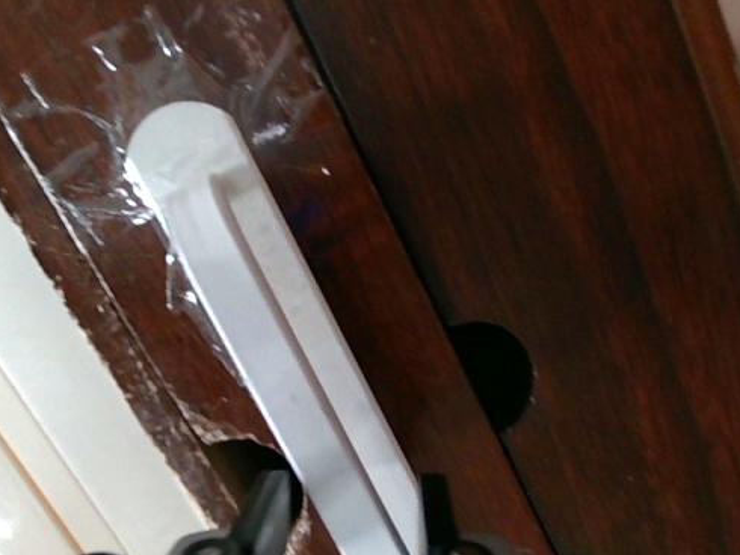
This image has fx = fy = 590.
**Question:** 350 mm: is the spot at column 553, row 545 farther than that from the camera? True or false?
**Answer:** False

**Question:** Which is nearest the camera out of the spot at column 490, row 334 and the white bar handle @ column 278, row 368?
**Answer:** The white bar handle @ column 278, row 368

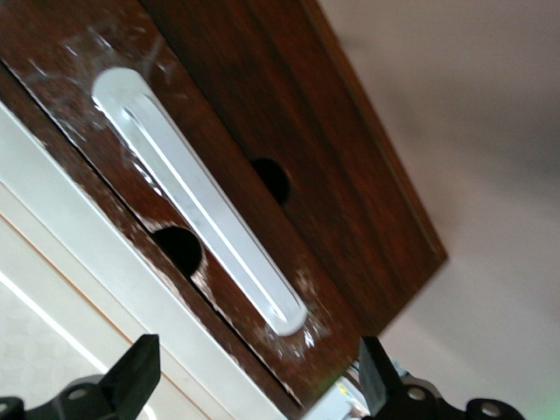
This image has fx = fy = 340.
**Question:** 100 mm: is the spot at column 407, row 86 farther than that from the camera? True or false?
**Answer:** True

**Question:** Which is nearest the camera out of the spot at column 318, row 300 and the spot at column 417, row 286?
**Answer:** The spot at column 318, row 300

